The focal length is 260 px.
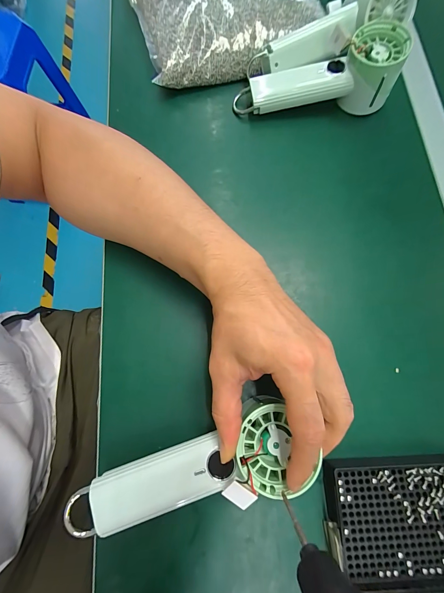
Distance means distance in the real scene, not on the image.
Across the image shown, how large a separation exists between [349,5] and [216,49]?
0.528ft

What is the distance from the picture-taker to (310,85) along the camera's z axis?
0.32 m

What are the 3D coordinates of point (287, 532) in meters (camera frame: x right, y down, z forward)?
(0.056, 0.201, 0.219)

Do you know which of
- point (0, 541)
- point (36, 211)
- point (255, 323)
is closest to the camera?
point (255, 323)

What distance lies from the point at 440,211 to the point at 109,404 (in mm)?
451

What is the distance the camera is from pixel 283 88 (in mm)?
318

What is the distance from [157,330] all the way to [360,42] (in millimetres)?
391

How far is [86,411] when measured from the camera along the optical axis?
1.259ft

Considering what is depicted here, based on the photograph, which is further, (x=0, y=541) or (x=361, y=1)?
(x=361, y=1)

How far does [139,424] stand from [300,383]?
0.16 metres

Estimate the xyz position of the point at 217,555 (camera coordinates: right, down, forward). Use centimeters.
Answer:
(-0.4, 22.2, 22.0)

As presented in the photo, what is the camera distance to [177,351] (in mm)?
270

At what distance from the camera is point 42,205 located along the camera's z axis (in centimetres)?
113.8

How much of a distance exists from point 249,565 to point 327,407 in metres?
0.16

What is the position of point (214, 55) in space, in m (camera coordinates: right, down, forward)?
(-0.010, -0.290, 0.326)

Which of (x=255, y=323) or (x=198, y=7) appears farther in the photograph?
(x=198, y=7)

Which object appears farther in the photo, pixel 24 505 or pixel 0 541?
pixel 24 505

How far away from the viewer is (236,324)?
0.19 meters

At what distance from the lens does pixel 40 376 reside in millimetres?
372

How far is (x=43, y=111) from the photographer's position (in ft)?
0.79

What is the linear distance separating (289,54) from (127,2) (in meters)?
0.26

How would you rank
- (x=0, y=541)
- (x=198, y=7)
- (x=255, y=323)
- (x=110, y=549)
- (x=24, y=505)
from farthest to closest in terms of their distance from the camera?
(x=198, y=7), (x=24, y=505), (x=0, y=541), (x=110, y=549), (x=255, y=323)

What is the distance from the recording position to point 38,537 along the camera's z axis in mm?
325
